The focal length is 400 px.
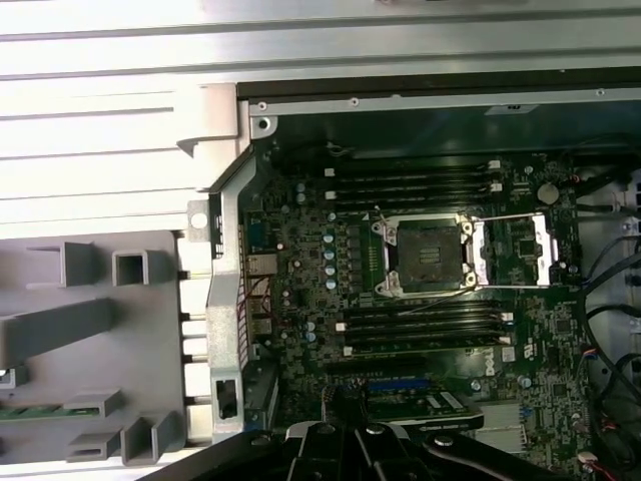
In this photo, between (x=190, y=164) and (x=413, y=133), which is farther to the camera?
(x=190, y=164)

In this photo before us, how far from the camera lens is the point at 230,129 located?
0.211m

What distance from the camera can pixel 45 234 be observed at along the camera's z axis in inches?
14.79

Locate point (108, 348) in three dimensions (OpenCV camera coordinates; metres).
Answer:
(-0.197, 0.096, 0.369)

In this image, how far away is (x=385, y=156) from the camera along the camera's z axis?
0.363m

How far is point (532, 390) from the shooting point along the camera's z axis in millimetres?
362

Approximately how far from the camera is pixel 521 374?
0.362m

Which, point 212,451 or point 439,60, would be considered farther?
point 439,60

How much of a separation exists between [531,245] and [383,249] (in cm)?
13.9

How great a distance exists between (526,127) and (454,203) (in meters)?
0.097

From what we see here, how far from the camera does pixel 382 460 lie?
0.093 meters

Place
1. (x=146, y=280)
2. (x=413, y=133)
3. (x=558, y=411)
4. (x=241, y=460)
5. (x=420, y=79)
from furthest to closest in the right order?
(x=558, y=411) > (x=146, y=280) > (x=413, y=133) > (x=420, y=79) > (x=241, y=460)

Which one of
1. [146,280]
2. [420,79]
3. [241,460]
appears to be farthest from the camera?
[146,280]

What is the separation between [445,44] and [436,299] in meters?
0.250

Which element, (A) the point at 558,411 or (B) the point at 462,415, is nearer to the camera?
(B) the point at 462,415

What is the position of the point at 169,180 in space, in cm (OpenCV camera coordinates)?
(-14.3, -6.2, 37.9)

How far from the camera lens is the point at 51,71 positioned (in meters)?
0.380

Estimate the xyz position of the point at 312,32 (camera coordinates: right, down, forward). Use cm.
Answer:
(-0.6, -20.8, 38.5)

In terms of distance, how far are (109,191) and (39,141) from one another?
0.084m

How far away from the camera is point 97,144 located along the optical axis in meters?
0.379

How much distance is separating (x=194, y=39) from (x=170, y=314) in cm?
26.5

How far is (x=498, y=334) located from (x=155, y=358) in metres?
0.314

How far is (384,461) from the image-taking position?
0.092 metres
